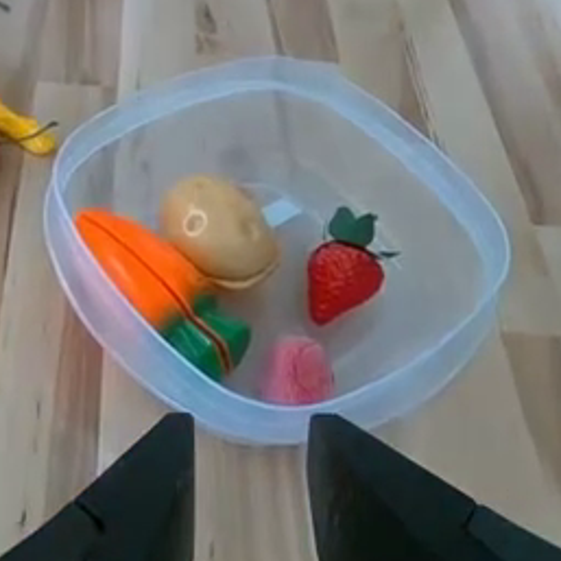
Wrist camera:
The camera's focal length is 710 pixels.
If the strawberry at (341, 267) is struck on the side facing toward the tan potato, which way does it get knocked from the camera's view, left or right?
right
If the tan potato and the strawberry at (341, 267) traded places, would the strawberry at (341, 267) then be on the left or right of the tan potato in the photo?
left
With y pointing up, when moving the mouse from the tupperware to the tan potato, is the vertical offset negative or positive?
negative
